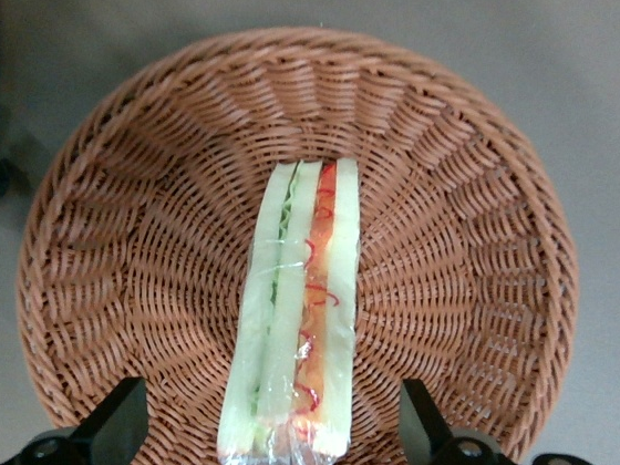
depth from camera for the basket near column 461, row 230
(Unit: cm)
26.1
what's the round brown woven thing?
a wicker basket
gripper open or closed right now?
open
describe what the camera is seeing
A long sandwich in clear plastic wrap, with a red-orange filling, sits in a round brown wicker basket on a grey surface, with black gripper fingers at the bottom edge.
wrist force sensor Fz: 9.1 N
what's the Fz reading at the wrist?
The wrist Fz reads 9.1 N.
